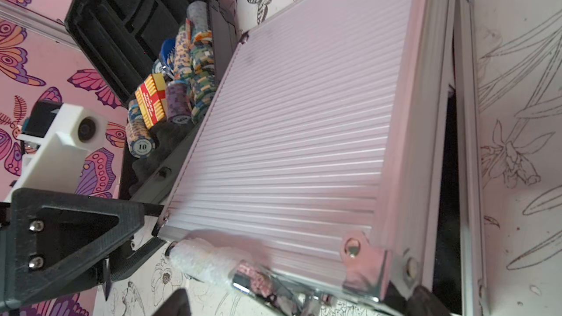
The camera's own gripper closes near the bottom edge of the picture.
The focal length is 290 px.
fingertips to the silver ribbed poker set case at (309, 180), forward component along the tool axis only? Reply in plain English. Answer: The silver ribbed poker set case at (309, 180) lies ahead of the gripper tips, along the gripper axis, by 6.3 cm.
